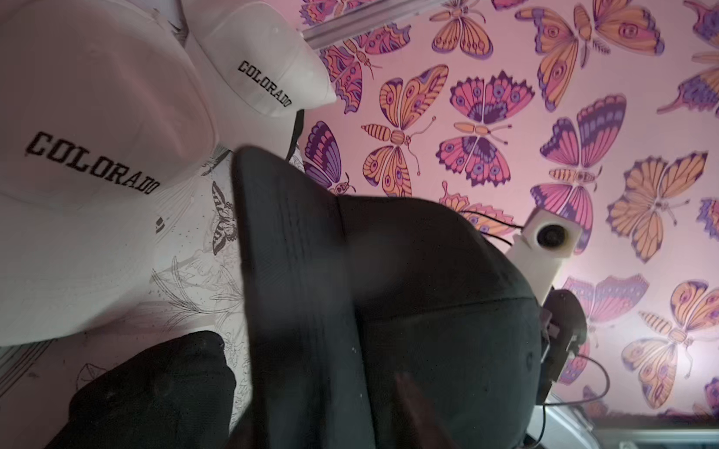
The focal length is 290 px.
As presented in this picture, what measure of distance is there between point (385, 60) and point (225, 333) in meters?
0.62

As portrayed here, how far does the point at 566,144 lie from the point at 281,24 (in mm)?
623

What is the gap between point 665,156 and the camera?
2.090 ft

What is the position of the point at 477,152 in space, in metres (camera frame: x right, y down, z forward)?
(0.267, -0.154, 0.687)

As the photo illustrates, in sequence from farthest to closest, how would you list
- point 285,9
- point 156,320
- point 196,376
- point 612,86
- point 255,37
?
point 612,86 → point 285,9 → point 255,37 → point 156,320 → point 196,376

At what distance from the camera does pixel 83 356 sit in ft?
0.65

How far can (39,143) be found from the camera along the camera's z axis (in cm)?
15.9

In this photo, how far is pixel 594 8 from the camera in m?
0.60

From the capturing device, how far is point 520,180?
686mm

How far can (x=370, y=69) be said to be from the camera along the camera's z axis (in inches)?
26.99

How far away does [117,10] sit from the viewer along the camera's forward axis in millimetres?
176

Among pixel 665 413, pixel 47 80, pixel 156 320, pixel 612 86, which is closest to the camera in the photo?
pixel 47 80

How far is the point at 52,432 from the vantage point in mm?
176

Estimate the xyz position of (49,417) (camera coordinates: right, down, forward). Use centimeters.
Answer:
(-20.0, 11.7, 17.5)

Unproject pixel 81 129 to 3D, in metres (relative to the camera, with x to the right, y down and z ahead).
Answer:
(-0.171, -0.055, 0.168)

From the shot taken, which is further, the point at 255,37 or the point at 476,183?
the point at 476,183

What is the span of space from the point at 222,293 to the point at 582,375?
855mm

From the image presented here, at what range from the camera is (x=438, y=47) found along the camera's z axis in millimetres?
656

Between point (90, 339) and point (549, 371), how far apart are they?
37.9 cm

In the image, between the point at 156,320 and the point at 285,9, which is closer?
the point at 156,320

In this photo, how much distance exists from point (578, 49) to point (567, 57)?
0.84 inches

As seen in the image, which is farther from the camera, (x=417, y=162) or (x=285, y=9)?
(x=417, y=162)
